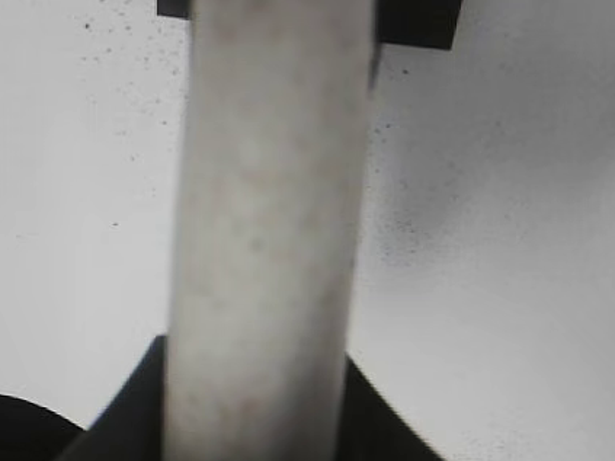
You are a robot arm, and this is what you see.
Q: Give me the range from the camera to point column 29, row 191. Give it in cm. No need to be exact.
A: about 22cm
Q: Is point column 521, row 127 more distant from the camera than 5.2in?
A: yes
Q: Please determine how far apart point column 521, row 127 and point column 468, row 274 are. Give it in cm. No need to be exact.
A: about 5cm
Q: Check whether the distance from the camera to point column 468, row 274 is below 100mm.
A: no
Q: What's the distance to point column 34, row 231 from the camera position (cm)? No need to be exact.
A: about 23cm
